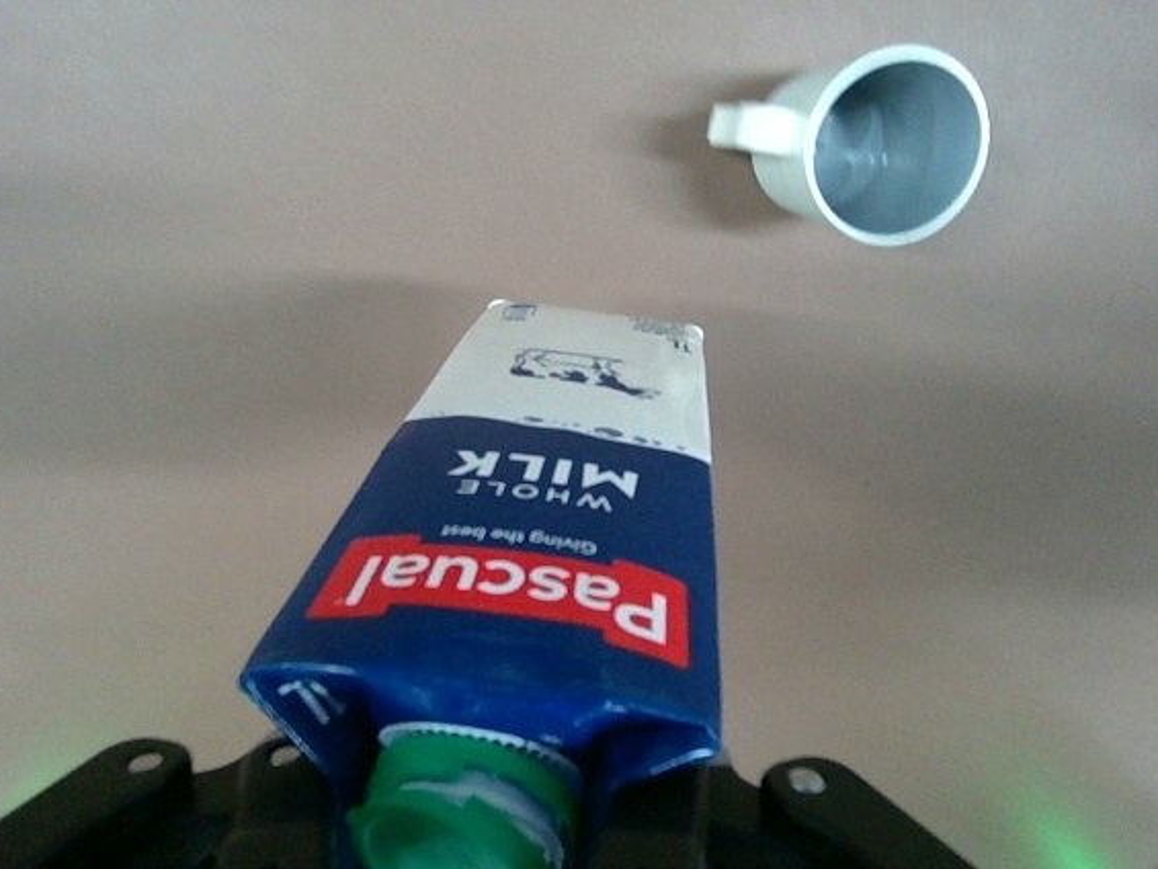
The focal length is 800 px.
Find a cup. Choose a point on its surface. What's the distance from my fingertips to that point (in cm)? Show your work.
Where the fingertips would meet: pixel (516, 719), depth ≈ 16.4 cm
Cup: pixel (872, 148), depth ≈ 43.7 cm
Ahead = object depth − fingertip depth = 43.7 − 16.4 = 27.3 cm
Right of the fingertips ≈ 18.0 cm
Down from the fingertips ≈ -21.2 cm
Straight-line distance = √(ahead² + right² + down²) = √(27.3² + 18.0² + (-21.2)²) = 39.0 cm
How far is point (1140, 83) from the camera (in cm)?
44.0
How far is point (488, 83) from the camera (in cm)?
41.6
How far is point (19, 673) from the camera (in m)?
0.520
